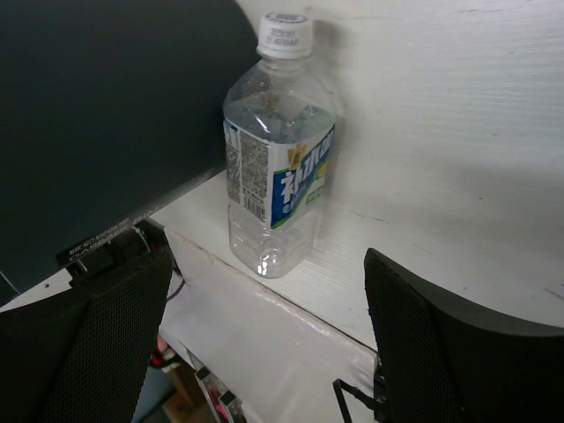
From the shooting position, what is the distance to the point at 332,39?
0.704ft

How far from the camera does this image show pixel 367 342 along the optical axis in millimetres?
349

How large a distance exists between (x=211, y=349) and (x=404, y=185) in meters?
0.720

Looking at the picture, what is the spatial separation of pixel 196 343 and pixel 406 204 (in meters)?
0.799

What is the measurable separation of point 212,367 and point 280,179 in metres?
0.822

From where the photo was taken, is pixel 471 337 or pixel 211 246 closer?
pixel 471 337

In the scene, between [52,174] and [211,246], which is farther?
[211,246]

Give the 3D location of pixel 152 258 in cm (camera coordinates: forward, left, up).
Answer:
(12.7, 4.8, -1.5)

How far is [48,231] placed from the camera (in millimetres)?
189

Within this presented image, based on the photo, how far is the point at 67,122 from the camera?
6.94 inches

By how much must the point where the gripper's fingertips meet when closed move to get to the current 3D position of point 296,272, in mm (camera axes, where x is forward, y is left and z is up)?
(229, -22, -45)

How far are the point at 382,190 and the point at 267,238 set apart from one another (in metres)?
0.091

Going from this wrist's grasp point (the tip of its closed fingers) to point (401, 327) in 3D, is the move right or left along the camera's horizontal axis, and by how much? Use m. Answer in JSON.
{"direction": "right", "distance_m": 0.041}

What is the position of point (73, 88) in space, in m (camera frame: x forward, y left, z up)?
(0.177, 0.108, 0.066)

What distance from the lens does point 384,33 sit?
7.50 inches

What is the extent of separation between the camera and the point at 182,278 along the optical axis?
676 mm

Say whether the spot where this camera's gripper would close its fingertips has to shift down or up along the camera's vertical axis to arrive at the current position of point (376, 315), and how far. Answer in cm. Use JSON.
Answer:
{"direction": "down", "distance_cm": 2.0}

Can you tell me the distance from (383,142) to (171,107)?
141 mm

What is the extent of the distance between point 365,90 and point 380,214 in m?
0.090

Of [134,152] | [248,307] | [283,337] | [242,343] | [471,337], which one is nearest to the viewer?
[471,337]

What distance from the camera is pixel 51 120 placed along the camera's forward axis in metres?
0.170

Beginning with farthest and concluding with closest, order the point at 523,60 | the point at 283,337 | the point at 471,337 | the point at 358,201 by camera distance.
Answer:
1. the point at 283,337
2. the point at 358,201
3. the point at 523,60
4. the point at 471,337

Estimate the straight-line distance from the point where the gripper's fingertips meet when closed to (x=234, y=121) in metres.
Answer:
0.107

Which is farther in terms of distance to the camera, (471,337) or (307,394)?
(307,394)

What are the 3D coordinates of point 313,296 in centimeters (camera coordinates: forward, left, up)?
(37.8, -3.4, -8.7)

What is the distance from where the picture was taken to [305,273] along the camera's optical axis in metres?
0.366

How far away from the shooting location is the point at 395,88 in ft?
0.662
